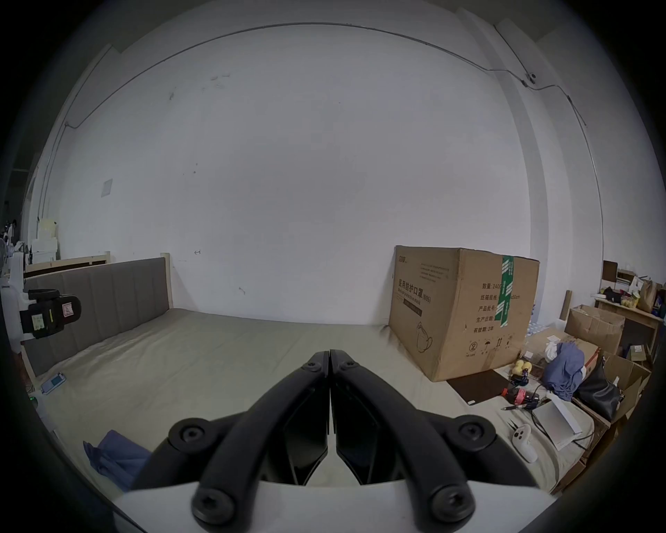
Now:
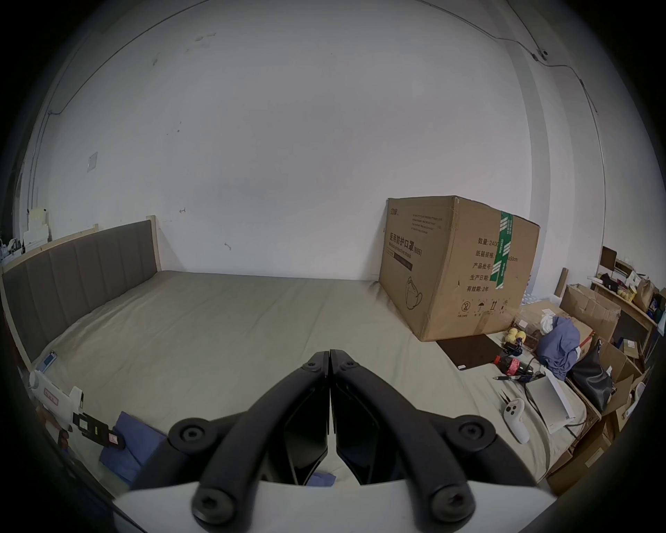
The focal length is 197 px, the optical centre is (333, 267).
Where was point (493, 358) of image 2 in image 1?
[501, 391]
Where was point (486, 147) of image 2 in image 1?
[485, 187]
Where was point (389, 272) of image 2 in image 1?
[399, 316]
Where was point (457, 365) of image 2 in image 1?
[466, 401]
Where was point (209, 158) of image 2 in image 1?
[225, 203]
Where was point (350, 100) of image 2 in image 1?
[358, 150]
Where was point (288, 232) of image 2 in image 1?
[302, 280]
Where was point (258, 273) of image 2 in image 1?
[272, 318]
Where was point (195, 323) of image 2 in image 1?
[214, 366]
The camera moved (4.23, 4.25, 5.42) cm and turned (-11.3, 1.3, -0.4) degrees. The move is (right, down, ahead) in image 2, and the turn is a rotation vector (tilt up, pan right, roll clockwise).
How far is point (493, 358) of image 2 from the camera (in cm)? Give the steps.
In image 1: (501, 391)
Lens distortion: too large to triangulate
Depth by eye ≈ 49.6 cm
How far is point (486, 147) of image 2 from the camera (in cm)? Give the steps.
In image 1: (485, 187)
Lens distortion: too large to triangulate
Depth by eye ≈ 95.8 cm
